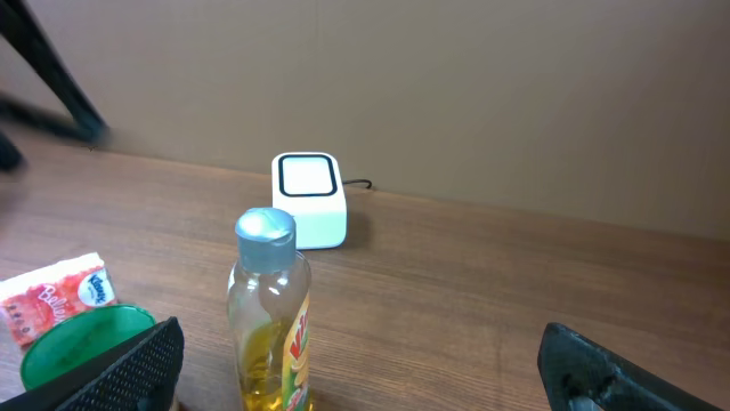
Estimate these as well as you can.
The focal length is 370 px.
Looking at the image, are the gripper's fingertips to the left or to the right of the red packet?
1) right 2) left
-> 1
For avoiding the yellow bottle, which lateral direction is correct for the gripper?
1) left 2) right
-> 2
Does the yellow bottle have to move farther from or closer to the camera to get to the red packet?
1) closer 2) farther
-> 2
